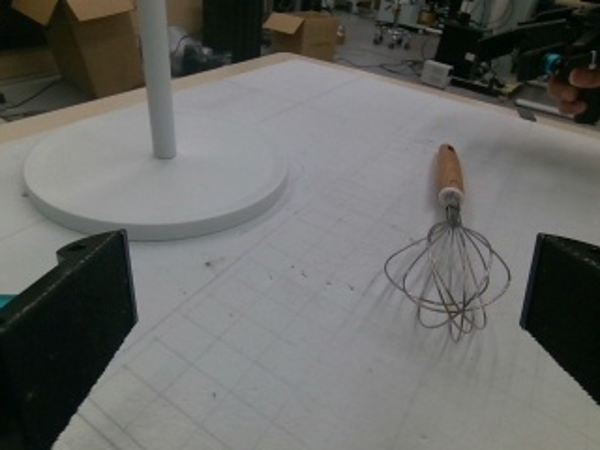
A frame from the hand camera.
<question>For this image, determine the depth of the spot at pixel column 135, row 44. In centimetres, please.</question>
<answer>approx. 204.4 cm</answer>
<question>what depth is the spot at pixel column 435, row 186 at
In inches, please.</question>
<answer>approx. 14.7 in</answer>
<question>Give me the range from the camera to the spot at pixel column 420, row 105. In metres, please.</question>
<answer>approx. 0.568 m</answer>
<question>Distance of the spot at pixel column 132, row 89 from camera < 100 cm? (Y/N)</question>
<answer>N</answer>
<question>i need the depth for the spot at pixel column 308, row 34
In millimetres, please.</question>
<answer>approx. 2810 mm</answer>
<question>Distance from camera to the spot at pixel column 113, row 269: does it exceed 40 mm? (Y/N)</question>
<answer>Y</answer>
